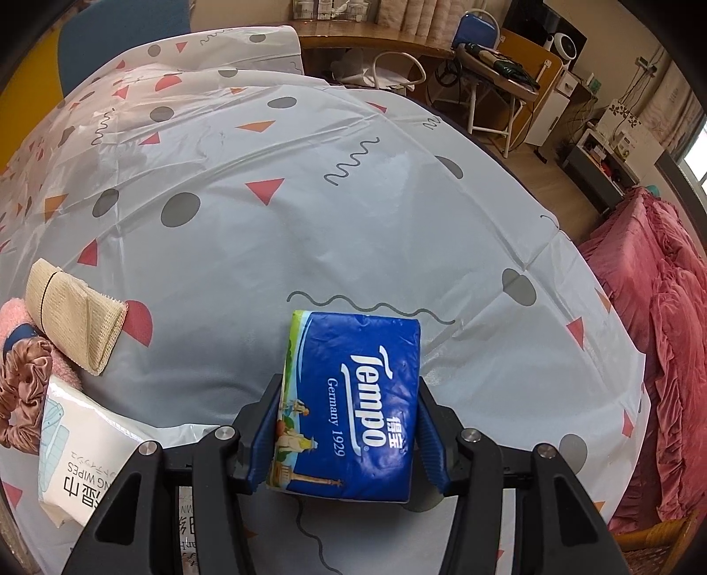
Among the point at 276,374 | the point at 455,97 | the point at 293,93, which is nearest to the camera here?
the point at 276,374

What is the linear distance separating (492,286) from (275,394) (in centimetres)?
14.2

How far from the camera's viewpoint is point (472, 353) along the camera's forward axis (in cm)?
13.6

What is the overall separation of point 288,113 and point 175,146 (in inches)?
4.52

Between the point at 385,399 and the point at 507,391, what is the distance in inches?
3.37

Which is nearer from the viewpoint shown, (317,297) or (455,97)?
(317,297)

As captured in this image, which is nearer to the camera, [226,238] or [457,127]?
[226,238]

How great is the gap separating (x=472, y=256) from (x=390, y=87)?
0.708 meters

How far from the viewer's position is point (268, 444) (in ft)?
0.266

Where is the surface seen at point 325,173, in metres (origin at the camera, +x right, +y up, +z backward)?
(-0.016, 0.098, -0.180)

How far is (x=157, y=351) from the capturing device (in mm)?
117

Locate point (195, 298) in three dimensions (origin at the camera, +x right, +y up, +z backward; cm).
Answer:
(-8.3, 0.5, -13.2)

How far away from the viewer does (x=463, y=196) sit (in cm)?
18.9

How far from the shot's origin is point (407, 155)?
200 millimetres

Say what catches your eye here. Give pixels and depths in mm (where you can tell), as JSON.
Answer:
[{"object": "wipes pack", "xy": [84, 460]}, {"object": "patterned tablecloth", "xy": [309, 199], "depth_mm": 168}, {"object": "blue Tempo tissue pack", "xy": [354, 398], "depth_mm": 93}, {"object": "beige cloth roll", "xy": [73, 310]}]

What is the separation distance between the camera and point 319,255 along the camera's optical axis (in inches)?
5.94

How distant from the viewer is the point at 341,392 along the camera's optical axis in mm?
93

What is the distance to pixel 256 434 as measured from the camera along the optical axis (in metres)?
0.075
